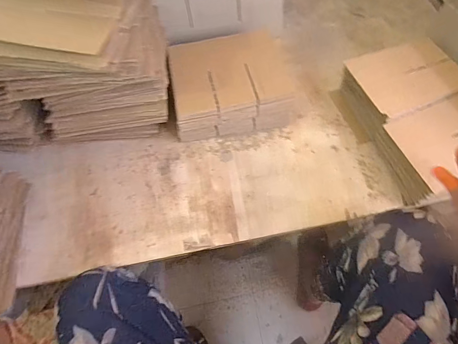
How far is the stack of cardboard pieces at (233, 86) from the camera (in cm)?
63.5
